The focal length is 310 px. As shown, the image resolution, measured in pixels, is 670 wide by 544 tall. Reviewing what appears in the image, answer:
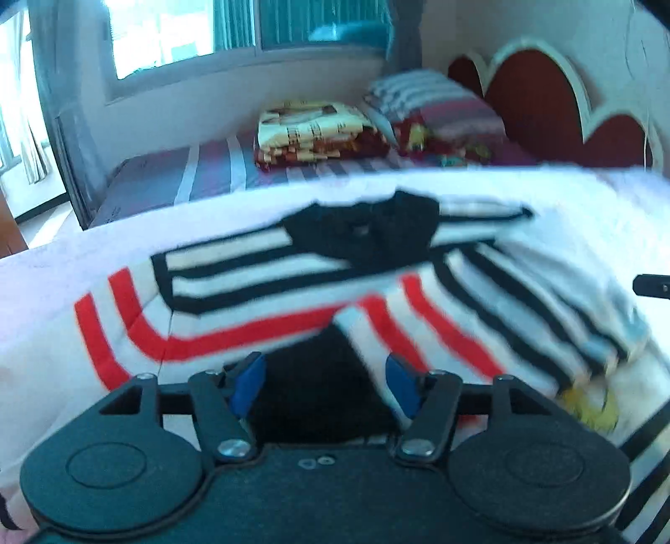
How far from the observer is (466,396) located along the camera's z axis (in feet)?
0.290

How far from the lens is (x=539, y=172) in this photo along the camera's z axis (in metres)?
0.428

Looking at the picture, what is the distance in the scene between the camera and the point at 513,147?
118.3cm

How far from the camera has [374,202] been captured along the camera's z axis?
308 mm

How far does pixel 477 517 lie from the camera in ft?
0.128

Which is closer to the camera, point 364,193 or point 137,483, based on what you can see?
point 137,483

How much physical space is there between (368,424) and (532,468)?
0.108m

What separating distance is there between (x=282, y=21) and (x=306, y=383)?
6.089 feet

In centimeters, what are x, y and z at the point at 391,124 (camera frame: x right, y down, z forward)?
(26.7, -68.4, 118.9)

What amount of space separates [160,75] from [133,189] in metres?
0.692

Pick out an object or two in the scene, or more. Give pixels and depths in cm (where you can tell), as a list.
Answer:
- pillow (440, 112): 108.3 cm
- red headboard (544, 100): 95.9 cm
- folded patterned blanket (318, 129): 101.3 cm
- small white shirt (260, 301): 21.3 cm
- striped sheet (176, 176): 108.8 cm
- window (167, 33)

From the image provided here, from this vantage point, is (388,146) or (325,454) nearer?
(325,454)

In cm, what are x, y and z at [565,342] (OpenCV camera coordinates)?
(16.2, 3.9, 16.5)

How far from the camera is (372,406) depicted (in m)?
0.152

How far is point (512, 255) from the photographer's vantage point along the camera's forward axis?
248mm

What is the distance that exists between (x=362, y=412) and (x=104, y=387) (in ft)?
0.526

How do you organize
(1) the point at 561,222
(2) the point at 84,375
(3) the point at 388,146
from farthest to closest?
1. (3) the point at 388,146
2. (1) the point at 561,222
3. (2) the point at 84,375

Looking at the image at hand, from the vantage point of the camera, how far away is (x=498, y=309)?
199mm
